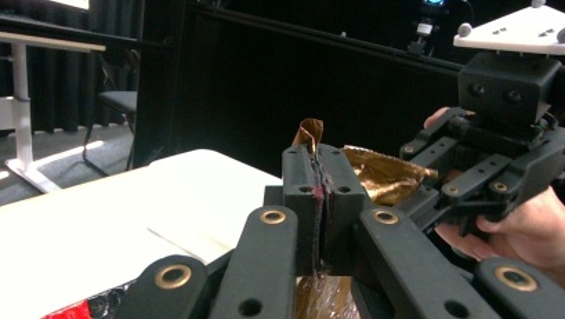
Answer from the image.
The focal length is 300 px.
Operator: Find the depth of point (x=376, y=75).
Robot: Its depth is about 42.2 inches.
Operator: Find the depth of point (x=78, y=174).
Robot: Its depth is about 65.5 inches.
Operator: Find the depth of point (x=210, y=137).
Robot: Its depth is about 56.4 inches.
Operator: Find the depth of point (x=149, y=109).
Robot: Its depth is about 57.3 inches.
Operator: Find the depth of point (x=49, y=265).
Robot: Its depth is about 12.8 inches.
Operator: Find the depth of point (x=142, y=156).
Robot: Its depth is about 60.6 inches.
